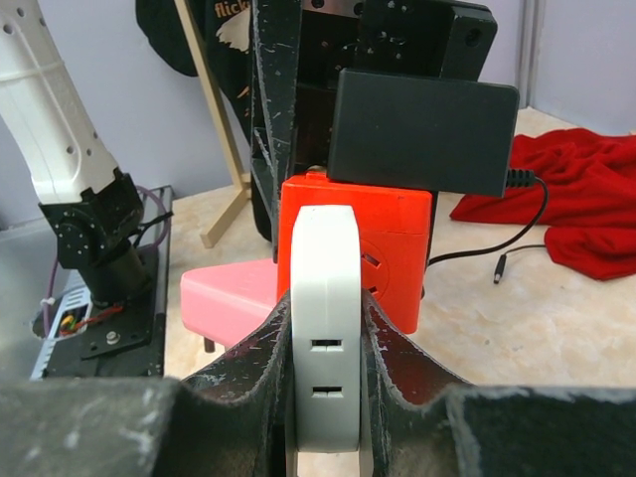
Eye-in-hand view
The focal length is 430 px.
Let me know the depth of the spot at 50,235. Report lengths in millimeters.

705 mm.

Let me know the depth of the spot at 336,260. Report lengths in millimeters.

103 mm.

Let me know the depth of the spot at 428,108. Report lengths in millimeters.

163 mm.

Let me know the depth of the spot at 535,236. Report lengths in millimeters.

490 mm.

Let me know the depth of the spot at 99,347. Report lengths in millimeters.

451 mm.

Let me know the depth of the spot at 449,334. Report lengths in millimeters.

393 mm.

